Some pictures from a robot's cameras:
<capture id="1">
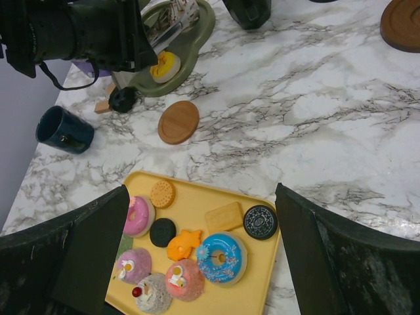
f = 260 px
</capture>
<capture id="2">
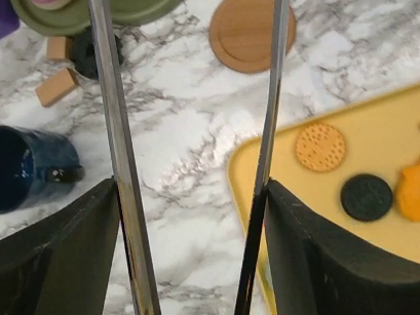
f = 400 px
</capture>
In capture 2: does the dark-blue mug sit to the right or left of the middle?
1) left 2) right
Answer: 1
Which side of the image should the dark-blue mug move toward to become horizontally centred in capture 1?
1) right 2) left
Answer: 1
